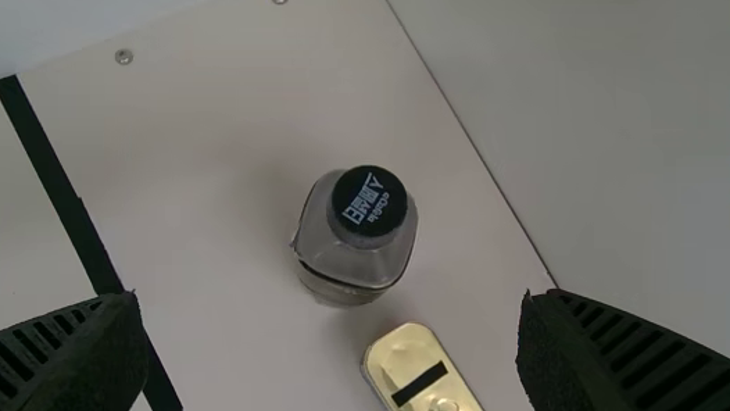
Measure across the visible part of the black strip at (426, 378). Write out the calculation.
Real size ≈ 4.3 cm
Edges: (394, 402), (445, 365)
Size in pixels = √((445 - 394)² + (402 - 365)²) = 63 px
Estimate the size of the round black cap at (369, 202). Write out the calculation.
Real size ≈ 3.7 cm
Edges: (332, 202), (407, 202)
Size in pixels = 407 - 332 = 75 px
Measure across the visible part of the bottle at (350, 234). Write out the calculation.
Real size ≈ 6.3 cm
Edges: (301, 218), (409, 254)
Size in pixels = √((409 - 301)² + (254 - 218)²) = 114 px
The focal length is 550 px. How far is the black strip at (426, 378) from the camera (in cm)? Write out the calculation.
Depth = focal length × real size / size in pixels = 550 × 4.3 / 63 = 37.5 cm
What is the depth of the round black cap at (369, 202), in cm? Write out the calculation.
Depth = focal length × real size / size in pixels = 550 × 3.7 / 75 = 27.1 cm
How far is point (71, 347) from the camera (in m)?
0.092
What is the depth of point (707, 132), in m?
0.271
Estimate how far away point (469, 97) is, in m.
0.441
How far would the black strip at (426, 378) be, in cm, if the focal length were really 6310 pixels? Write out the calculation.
Depth = focal length × real size / size in pixels = 6310 × 4.3 / 63 = 430.7 cm
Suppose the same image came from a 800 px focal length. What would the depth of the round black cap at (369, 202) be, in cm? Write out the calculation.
Depth = focal length × real size / size in pixels = 800 × 3.7 / 75 = 39.5 cm
